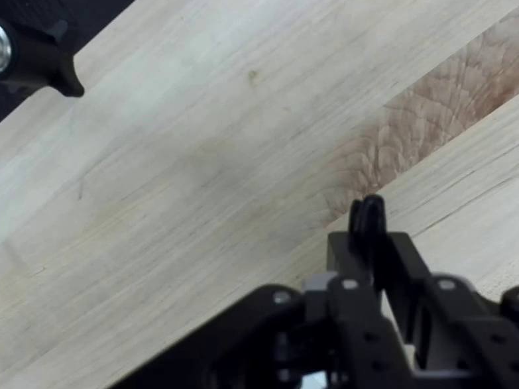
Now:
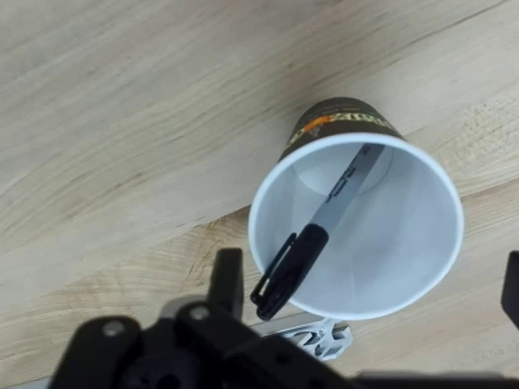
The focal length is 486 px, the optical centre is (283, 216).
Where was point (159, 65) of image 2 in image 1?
[193, 289]
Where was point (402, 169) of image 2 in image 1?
hidden
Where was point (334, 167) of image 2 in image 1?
hidden
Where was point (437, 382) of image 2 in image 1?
on the gripper
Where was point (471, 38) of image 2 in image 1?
[444, 237]
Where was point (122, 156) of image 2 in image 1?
hidden
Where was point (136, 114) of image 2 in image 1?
[178, 331]
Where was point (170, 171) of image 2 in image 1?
hidden
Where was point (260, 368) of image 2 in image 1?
on the gripper
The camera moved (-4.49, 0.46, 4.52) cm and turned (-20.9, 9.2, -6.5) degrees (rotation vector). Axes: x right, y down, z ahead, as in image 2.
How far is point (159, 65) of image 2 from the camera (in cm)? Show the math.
Same point in image 1: (193, 289)
Lens distortion: small
With the camera's turn undone = (193, 289) rotated by (20.9, -9.2, 6.5) degrees = (108, 93)
Disparity in x = 108 − 159 = -51 px
Pixels from centre = 108 − 283 = -175 px
Depth = (focal length × move right − pixels from centre × move ahead) ÷ disparity = (486 × (-4.49) − (-175) × 4.52) ÷ (-51) = (-2182.14 − (-791)) ÷ (-51) = -1391.14 ÷ (-51) = 27.3 cm
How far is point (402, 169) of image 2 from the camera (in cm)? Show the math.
Same point in image 1: hidden, so can't triangulate
Estimated depth ≈ 27.2 cm
